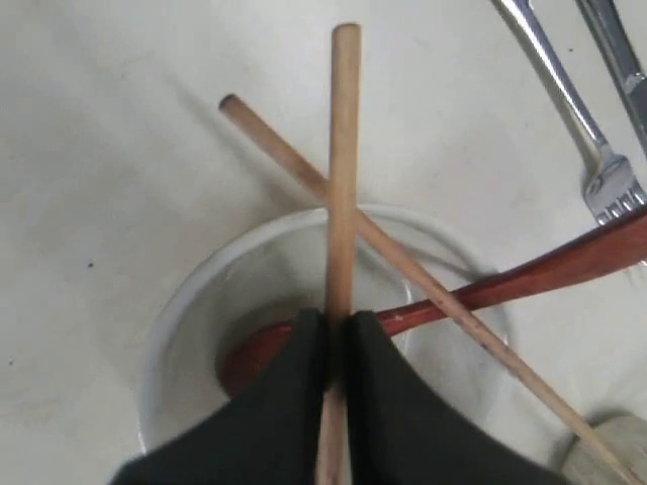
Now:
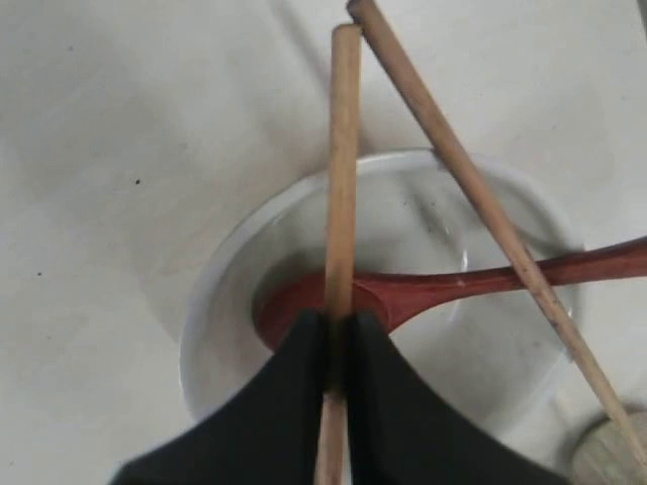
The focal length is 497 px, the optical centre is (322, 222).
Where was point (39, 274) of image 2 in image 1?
[11, 363]
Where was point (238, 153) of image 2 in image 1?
[179, 224]
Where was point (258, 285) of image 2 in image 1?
[216, 344]
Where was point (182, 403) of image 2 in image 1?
hidden
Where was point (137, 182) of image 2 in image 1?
[90, 265]
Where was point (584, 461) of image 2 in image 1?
[572, 474]
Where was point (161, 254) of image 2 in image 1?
[120, 328]
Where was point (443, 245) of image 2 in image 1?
[390, 280]
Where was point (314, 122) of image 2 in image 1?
[246, 187]
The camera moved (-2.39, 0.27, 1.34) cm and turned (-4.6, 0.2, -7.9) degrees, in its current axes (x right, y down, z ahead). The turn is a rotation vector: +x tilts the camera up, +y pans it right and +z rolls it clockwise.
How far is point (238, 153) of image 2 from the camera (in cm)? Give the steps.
Match in image 1: (179, 224)
Lens distortion: small
Without the rotation = (179, 224) rotated by (4.6, -0.2, 7.9) degrees = (180, 164)
Shift in x = 180 − 238 = -58 px
Pixels from centre = 180 − 322 = -142 px
Depth = (focal length × move right − pixels from centre × move ahead) ÷ shift = (497 × (-2.39) − (-142) × 1.34) ÷ (-58) = (-1187.83 − (-190.28)) ÷ (-58) = -997.55 ÷ (-58) = 17.2 cm
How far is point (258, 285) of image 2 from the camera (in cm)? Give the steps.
Match in image 1: (216, 344)
Lens distortion: small
Without the rotation = (216, 344) rotated by (4.6, -0.2, 7.9) degrees = (203, 287)
Shift in x = 203 − 258 = -55 px
Pixels from centre = 203 − 322 = -119 px
Depth = (focal length × move right − pixels from centre × move ahead) ÷ shift = (497 × (-2.39) − (-119) × 1.34) ÷ (-55) = (-1187.83 − (-159.46)) ÷ (-55) = -1028.37 ÷ (-55) = 18.7 cm
